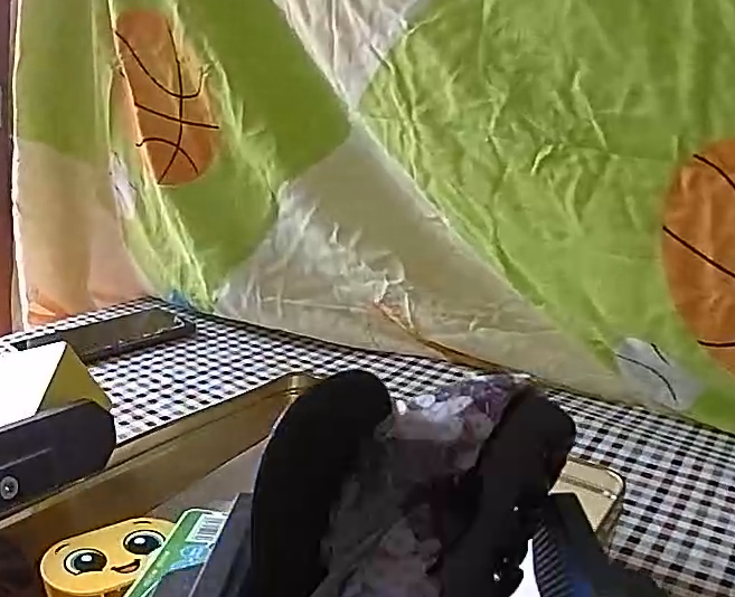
which nearer point <254, 569> or point <688, 515>: point <254, 569>
point <86, 55> vs point <581, 224> closest: point <581, 224>
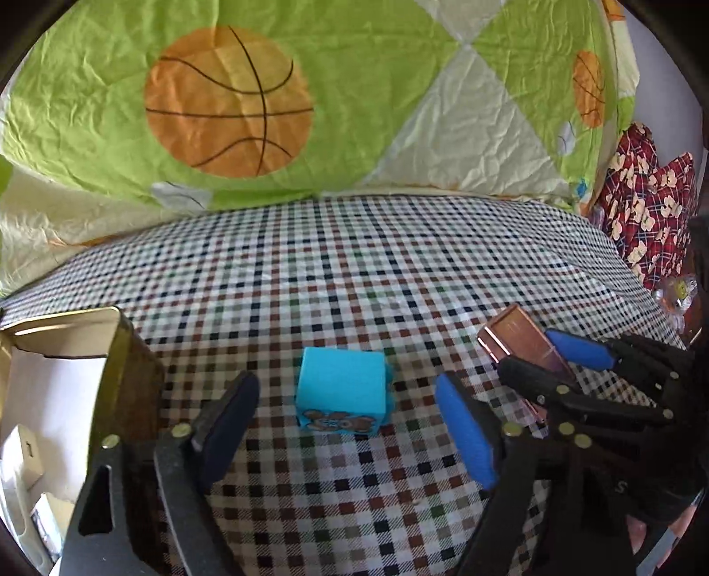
which nearer point <492, 286> or point <487, 466>: point <487, 466>
point <416, 495> vs point <181, 227> closest: point <416, 495>
